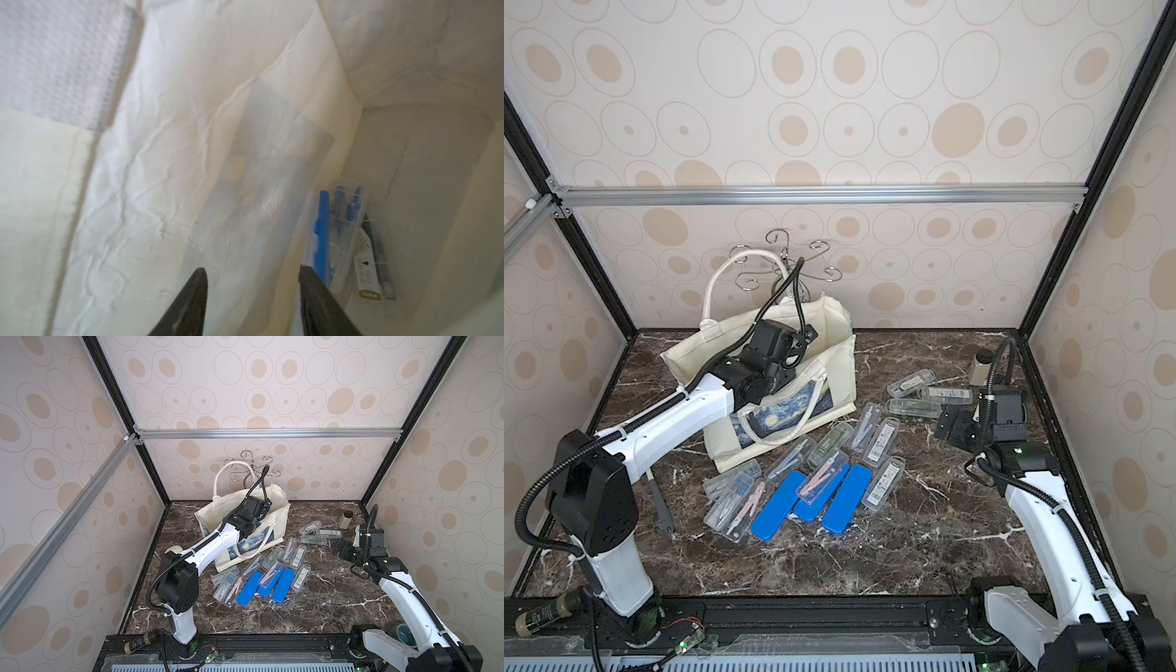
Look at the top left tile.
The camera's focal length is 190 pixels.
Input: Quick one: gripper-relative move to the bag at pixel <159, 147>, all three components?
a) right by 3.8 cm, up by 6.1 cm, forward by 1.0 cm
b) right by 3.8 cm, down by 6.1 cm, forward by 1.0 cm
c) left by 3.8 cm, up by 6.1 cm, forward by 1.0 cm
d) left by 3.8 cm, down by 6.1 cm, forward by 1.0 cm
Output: c
